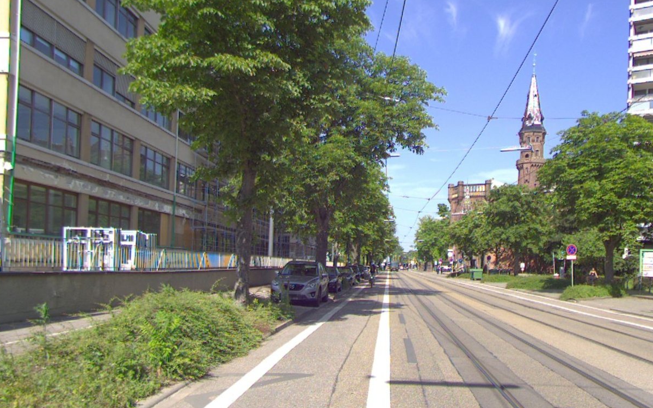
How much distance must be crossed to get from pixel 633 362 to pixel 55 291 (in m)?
11.8

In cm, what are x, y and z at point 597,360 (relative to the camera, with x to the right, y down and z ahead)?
(420, 232, 799)

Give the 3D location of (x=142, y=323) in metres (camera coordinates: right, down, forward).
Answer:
(-2.48, 1.56, 7.22)

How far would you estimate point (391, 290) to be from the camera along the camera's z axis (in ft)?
81.8

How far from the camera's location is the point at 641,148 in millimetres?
28811

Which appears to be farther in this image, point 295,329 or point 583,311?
point 583,311

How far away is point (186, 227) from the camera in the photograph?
4522 cm

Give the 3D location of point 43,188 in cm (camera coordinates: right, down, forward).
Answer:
(-1376, -68, 2681)

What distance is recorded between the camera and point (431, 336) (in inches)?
401

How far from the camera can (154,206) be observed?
40360 mm

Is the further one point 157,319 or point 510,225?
point 510,225

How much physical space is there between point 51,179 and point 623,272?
125 ft

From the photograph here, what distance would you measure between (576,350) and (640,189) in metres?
24.0

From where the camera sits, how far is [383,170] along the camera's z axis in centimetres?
5488

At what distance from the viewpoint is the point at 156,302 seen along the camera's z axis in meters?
8.46

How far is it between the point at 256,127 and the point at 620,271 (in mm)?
36666

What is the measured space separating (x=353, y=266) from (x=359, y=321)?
36.5m

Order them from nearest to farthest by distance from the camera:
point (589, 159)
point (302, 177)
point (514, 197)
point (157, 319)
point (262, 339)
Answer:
1. point (157, 319)
2. point (262, 339)
3. point (302, 177)
4. point (589, 159)
5. point (514, 197)

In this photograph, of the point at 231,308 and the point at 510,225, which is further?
the point at 510,225

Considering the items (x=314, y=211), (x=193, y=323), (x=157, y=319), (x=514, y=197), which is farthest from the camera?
(x=514, y=197)

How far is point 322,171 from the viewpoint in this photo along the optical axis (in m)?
21.8

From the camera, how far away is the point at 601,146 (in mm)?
33400

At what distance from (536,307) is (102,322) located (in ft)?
47.7
